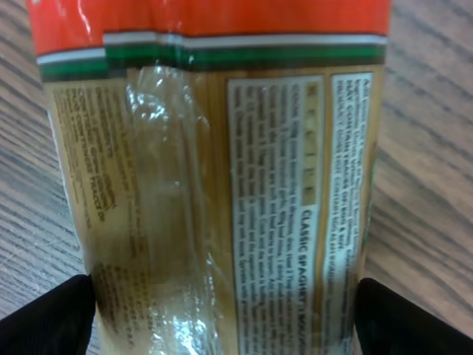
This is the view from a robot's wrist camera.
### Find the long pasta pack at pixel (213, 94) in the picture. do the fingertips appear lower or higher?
lower

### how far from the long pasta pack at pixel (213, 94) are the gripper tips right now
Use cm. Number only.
6.0

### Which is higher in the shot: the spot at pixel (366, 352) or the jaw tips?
the jaw tips

